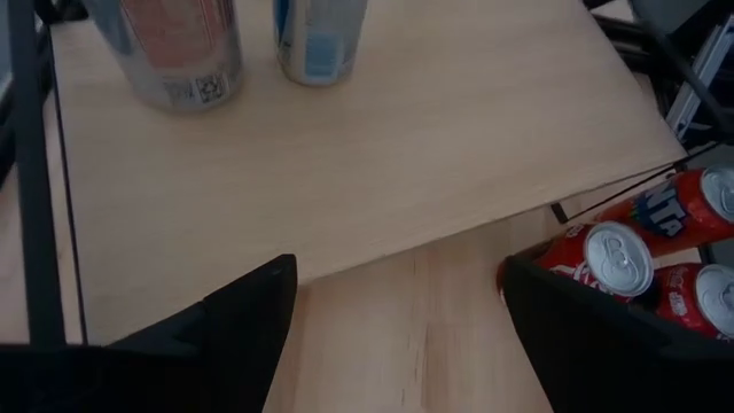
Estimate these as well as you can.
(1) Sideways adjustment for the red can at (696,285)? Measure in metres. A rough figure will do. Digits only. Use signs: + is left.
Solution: -0.23
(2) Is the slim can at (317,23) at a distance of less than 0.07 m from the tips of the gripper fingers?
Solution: No.
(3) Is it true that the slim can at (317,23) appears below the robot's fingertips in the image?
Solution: No.
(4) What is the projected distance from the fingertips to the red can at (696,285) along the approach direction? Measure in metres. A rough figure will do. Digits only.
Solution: 0.14
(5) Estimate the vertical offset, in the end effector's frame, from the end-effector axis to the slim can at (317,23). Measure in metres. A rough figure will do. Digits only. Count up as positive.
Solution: 0.08
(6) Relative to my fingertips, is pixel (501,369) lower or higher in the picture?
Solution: Lower.
